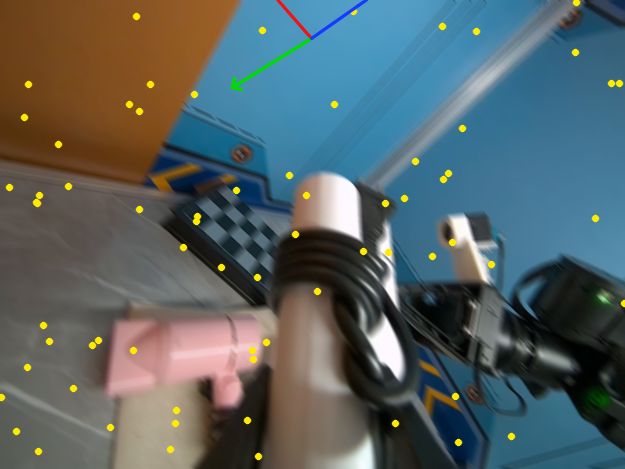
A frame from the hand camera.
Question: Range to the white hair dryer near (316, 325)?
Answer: 0.082 m

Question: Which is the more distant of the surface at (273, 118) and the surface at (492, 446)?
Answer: The surface at (492, 446)

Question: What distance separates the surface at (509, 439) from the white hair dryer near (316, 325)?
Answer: 0.839 m

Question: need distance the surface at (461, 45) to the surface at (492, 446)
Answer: 0.904 m

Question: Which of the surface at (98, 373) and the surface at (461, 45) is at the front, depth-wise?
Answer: The surface at (98, 373)

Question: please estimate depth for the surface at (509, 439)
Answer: 0.616 m

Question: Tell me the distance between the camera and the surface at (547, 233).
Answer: 0.595 m

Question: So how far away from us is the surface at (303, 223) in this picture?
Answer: 0.111 m

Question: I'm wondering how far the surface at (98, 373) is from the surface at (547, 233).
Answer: 0.852 m

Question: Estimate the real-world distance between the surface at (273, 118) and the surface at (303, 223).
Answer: 0.449 m

